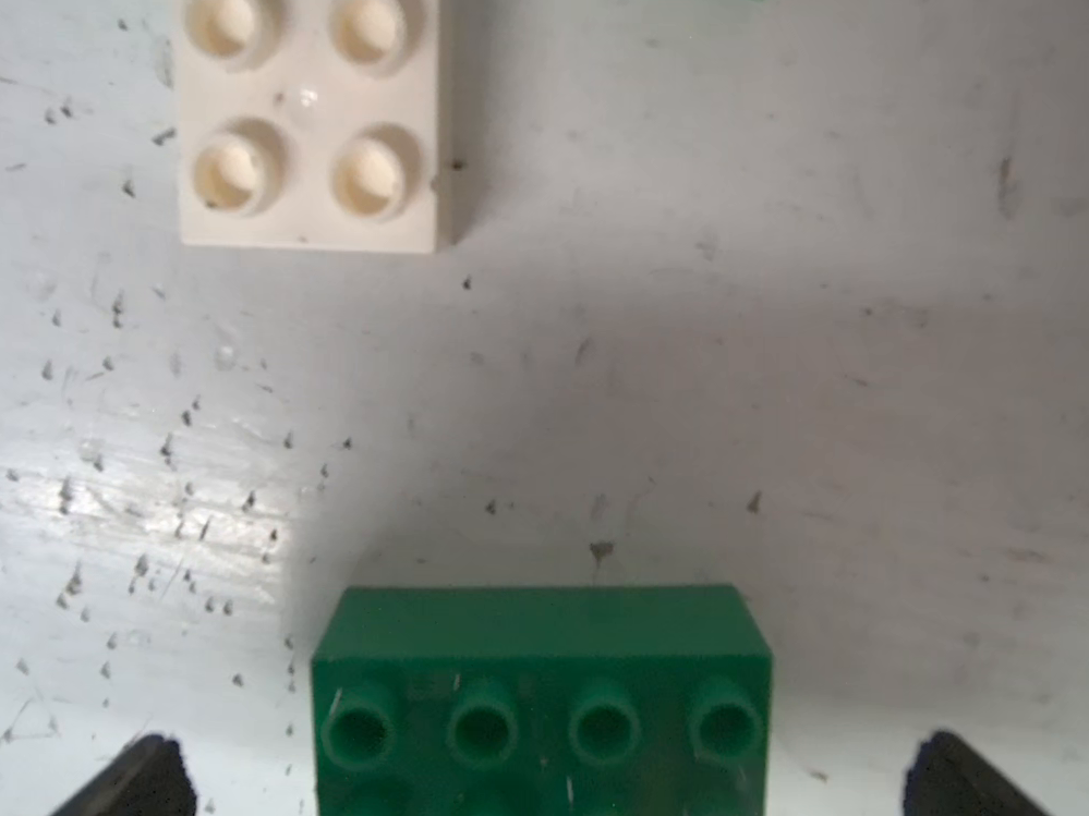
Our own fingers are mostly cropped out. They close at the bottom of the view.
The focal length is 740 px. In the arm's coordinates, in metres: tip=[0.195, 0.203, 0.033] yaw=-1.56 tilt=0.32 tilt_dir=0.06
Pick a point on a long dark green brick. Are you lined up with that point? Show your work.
Long dark green brick: at (542, 734)
Going straight down, the gripper lands at: (553, 747)
Offset right in the picture ≈ -0.001 m
Offset up in the picture ≈ 0.002 m
Picture right, in the arm's axes = (cos(yaw), sin(yaw)) = (cos(-1.56), sin(-1.56)) = (0.011, -1.000)
Picture up, in the arm's axes = (-sin(yaw), cos(yaw)) = (1.000, 0.011)
Move = offset right × picture right + offset up × picture up = -0.001 × (0.011, -1.000) + 0.002 × (1.000, 0.011) = (0.002, 0.001) m
New position = tip + move = (0.195, 0.203) + (0.002, 0.001) = (0.197, 0.204) m
Length of the move = √(0.002² + 0.001²) = 0.002 m
Lined up (within 0.02 m)? 0.002 < 0.02, so yes
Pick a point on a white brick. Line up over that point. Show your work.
White brick: at (313, 105)
Going straight down, the gripper lands at: (553, 747)
Offset right in the picture ≈ -0.029 m
Offset up in the picture ≈ 0.079 m
Picture right, in the arm's axes = (cos(yaw), sin(yaw)) = (cos(-1.56), sin(-1.56)) = (0.011, -1.000)
Picture up, in the arm's axes = (-sin(yaw), cos(yaw)) = (1.000, 0.011)
Move = offset right × picture right + offset up × picture up = -0.029 × (0.011, -1.000) + 0.079 × (1.000, 0.011) = (0.079, 0.030) m
New position = tip + move = (0.195, 0.203) + (0.079, 0.030) = (0.274, 0.233) m
Length of the move = √(0.079² + 0.030²) = 0.085 m
Lined up already (within 0.02 m)? 0.085 ≥ 0.02, so no
